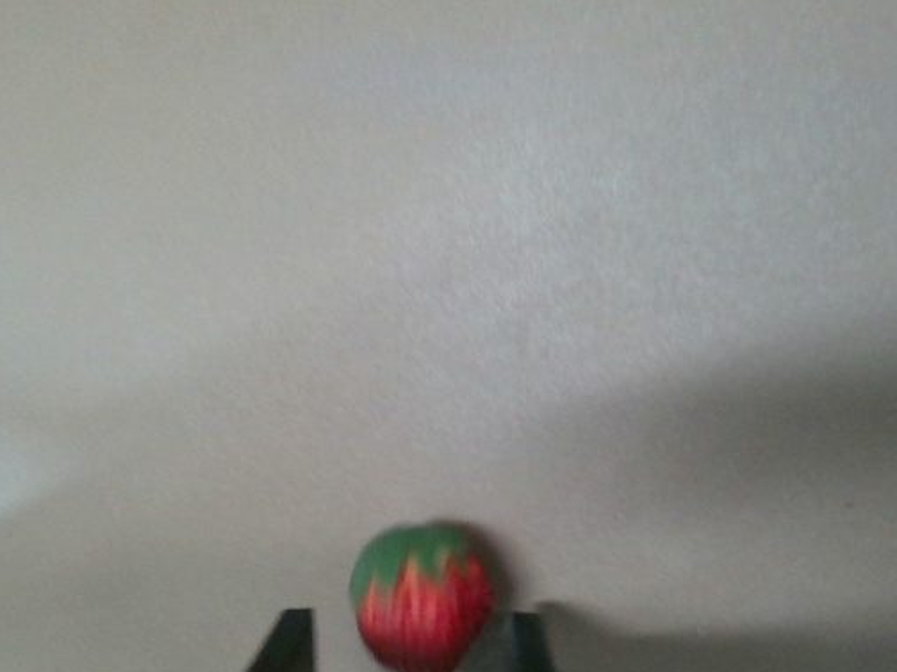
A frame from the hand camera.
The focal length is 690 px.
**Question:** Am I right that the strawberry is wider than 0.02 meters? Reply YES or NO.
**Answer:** YES

